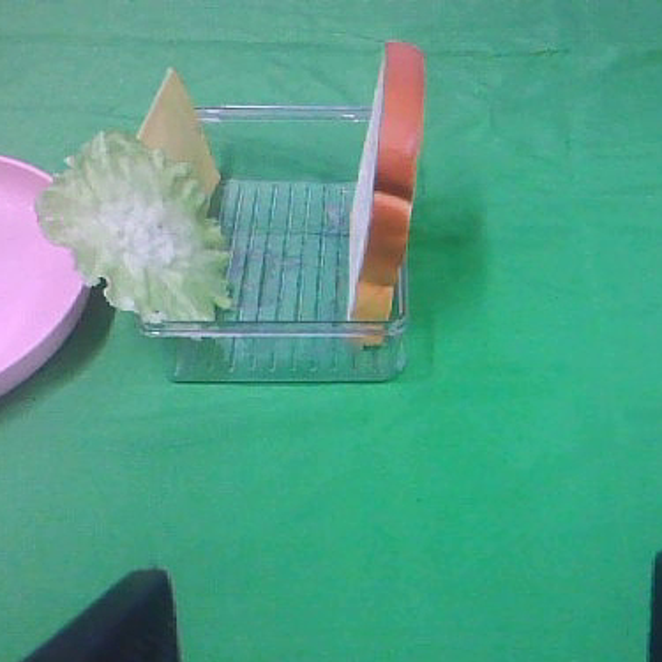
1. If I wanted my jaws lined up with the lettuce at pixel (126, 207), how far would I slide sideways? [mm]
For the lettuce at pixel (126, 207): 132 mm left.
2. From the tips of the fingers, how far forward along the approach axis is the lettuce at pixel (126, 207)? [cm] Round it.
Looks like 35 cm.
